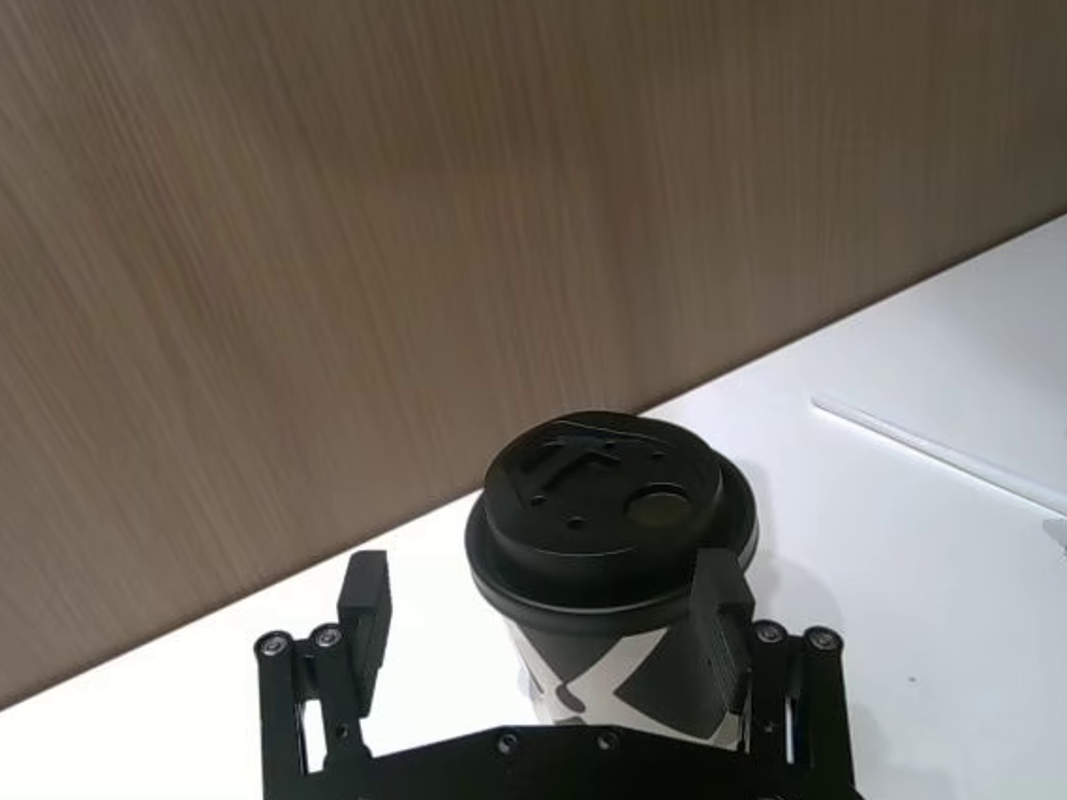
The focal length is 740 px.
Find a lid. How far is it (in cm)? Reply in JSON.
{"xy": [598, 507], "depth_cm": 20.5}
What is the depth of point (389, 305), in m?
0.362
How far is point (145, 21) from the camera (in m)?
0.275
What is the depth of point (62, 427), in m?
0.317
